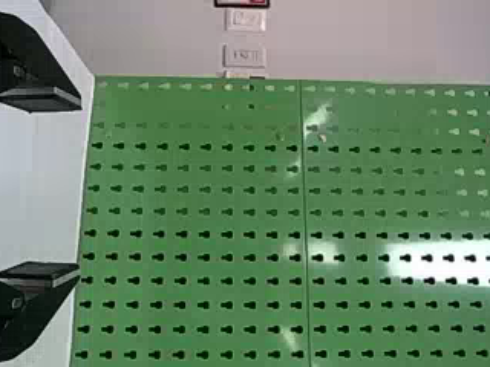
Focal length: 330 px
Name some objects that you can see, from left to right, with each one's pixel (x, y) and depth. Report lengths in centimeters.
- white wall switch: [235, 55]; 97.6 cm
- white wall switch: [241, 20]; 100.0 cm

